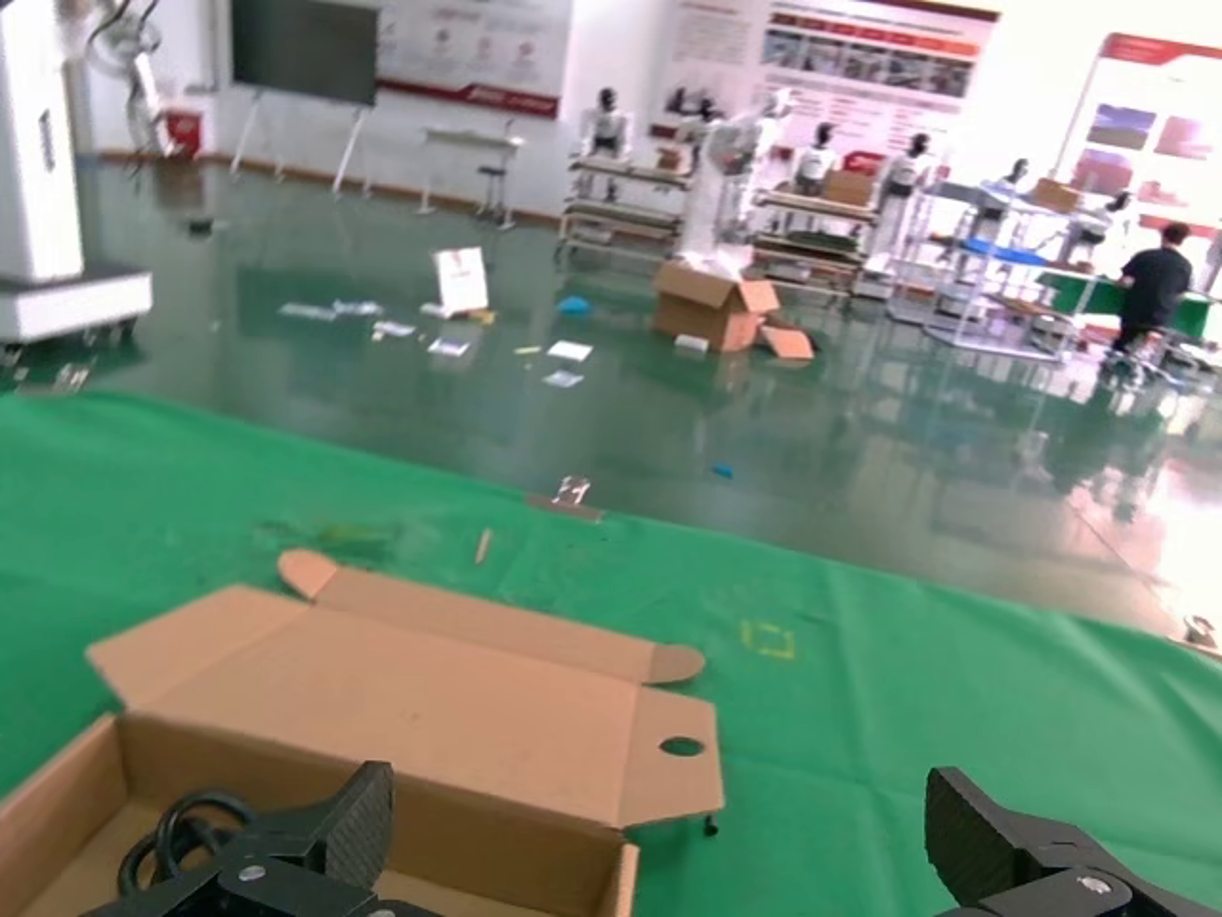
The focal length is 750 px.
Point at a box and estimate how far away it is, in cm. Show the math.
Location: (520, 725)
Endpoints: (84, 734), (715, 734)
Apparent span = 715 − 84 = 631 px
Real span ≈ 30.6 cm
Distance from the camera = focal length × real span / apparent span = 750 × 30.6 / 631 = 36.4 cm
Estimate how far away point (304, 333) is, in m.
3.535
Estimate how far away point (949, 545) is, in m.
2.788
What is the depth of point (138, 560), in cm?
52.1
